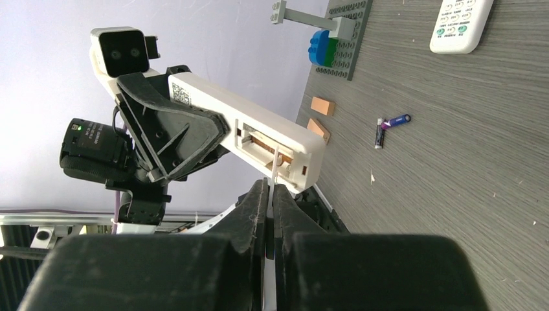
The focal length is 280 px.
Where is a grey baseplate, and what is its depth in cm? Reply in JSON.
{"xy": [346, 50], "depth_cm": 48.2}
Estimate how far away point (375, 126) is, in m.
0.407
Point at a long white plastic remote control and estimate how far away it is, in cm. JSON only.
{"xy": [460, 24], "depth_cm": 26.7}
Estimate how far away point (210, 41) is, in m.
0.628
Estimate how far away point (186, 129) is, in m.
0.214
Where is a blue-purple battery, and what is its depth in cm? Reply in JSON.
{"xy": [403, 119], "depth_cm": 34.4}
